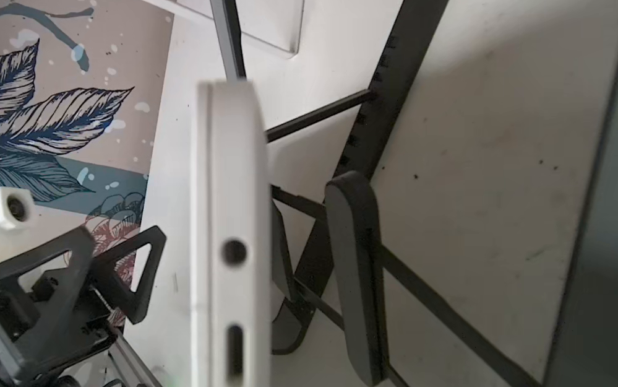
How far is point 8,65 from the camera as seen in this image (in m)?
0.60

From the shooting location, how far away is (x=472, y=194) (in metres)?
0.22

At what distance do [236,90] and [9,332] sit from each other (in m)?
0.23

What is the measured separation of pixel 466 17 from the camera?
248 mm

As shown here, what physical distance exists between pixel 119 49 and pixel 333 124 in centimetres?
55.4

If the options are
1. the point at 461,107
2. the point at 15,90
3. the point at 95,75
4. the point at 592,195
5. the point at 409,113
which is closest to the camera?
the point at 592,195

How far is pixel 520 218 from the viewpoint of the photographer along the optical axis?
205 mm

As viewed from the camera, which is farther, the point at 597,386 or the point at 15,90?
the point at 15,90

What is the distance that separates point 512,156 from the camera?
21.4 cm

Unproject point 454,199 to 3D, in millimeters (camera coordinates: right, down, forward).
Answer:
(71, 4, 231)

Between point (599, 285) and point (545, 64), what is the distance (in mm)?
144

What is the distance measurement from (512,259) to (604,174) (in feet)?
0.41

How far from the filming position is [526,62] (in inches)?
8.60

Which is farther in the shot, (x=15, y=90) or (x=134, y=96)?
(x=134, y=96)

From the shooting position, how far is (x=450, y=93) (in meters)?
0.25

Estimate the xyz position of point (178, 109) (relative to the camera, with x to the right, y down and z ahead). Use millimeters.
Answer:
(-196, -114, 598)

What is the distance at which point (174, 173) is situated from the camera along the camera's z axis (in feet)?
1.85

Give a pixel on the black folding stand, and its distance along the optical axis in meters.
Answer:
(359, 270), 0.175 meters
